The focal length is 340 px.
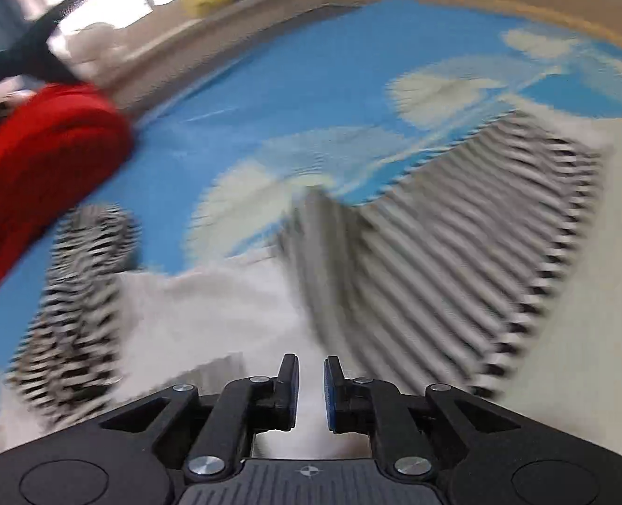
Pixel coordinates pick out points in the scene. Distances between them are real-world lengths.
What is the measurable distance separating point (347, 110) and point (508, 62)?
278 millimetres

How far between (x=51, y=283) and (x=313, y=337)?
1.243 ft

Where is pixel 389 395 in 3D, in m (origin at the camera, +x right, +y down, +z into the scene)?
(0.021, 0.038, 0.084)

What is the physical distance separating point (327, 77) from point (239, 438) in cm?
57.9

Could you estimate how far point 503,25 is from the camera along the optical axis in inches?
19.46

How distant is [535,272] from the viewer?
21.6cm

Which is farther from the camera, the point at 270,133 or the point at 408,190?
the point at 270,133

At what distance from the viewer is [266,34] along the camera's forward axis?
2.833ft

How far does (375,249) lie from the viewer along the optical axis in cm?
26.0

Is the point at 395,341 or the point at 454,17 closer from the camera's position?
the point at 395,341

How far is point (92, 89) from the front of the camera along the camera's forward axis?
61.2 centimetres

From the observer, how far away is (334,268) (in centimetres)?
23.3

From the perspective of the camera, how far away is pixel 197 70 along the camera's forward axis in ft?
2.746

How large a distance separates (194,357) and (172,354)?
0.094 feet

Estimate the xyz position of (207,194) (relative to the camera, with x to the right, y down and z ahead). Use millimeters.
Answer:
(-132, -76, 425)

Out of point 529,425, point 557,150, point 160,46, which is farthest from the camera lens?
point 160,46

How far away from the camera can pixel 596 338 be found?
6.98 inches

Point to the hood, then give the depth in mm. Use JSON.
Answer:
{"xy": [79, 291], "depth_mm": 338}
